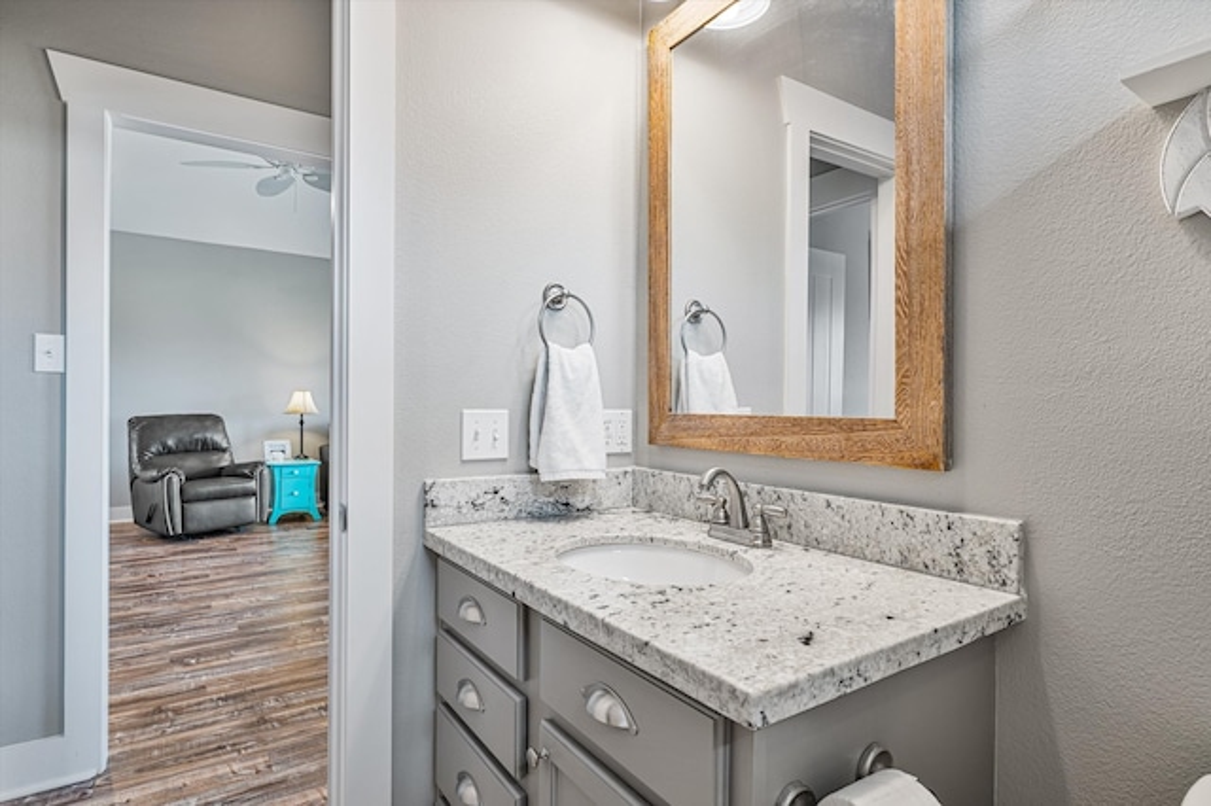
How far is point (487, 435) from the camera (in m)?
1.46
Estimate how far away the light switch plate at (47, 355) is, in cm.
185.5
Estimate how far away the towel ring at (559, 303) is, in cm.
155.0
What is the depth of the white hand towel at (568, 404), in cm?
149.6
